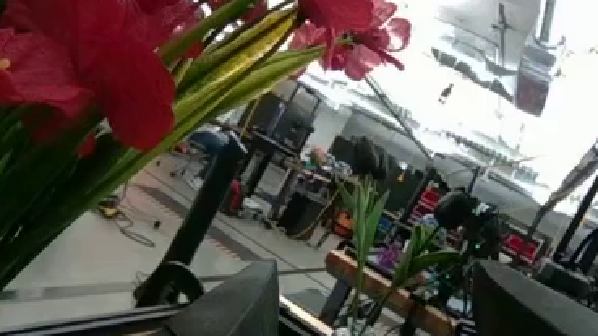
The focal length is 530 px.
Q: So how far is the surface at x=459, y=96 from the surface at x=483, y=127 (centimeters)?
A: about 41.8 cm
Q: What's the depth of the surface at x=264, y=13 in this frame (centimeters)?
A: about 15.4 cm
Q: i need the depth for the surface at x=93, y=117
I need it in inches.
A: about 4.8 in
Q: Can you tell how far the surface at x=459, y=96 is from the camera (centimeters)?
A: about 551.7 cm
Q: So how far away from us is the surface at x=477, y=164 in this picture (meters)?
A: about 5.416 m
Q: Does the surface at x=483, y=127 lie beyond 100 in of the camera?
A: yep
